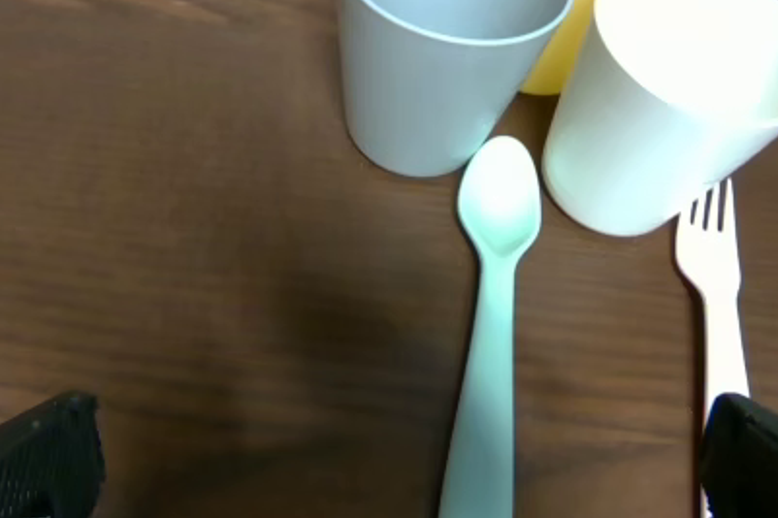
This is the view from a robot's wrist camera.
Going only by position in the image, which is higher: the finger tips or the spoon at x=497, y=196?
the spoon at x=497, y=196
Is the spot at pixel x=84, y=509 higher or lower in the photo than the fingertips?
lower
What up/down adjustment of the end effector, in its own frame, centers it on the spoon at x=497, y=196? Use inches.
down: 1.3
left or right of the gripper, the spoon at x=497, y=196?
right
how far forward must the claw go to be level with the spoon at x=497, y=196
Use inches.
5.9
